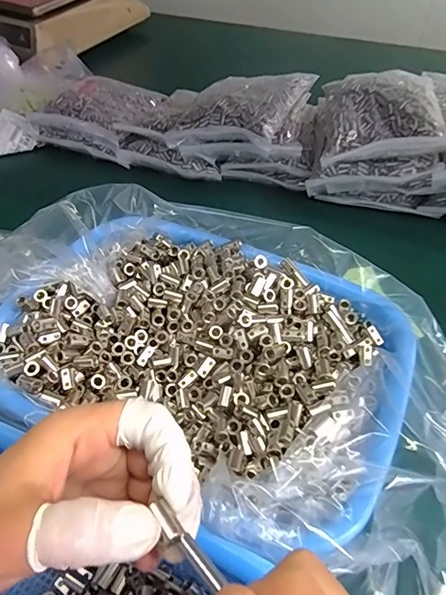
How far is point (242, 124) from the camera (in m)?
0.522
